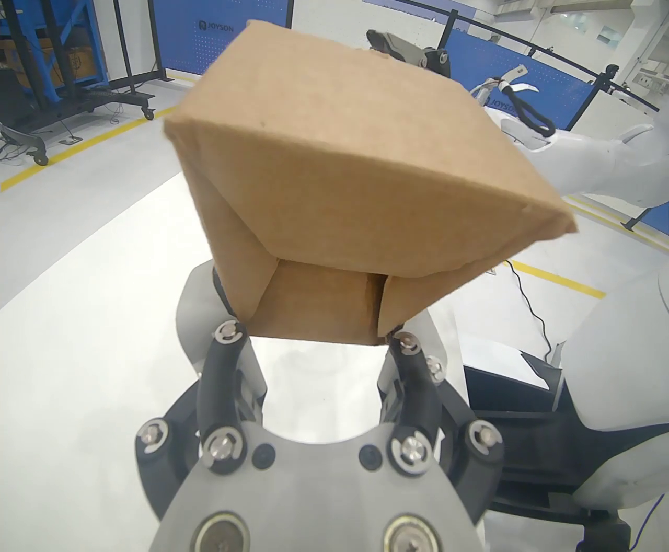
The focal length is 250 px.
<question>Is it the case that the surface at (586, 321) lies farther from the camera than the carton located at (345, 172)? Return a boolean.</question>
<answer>true</answer>
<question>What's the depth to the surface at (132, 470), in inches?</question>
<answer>8.3</answer>
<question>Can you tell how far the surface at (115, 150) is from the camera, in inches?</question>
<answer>64.5</answer>
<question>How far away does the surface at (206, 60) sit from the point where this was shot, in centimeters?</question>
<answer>263.0</answer>
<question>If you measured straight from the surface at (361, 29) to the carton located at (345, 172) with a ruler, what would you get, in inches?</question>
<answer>122.5</answer>
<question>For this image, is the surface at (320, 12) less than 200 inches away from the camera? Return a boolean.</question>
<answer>true</answer>
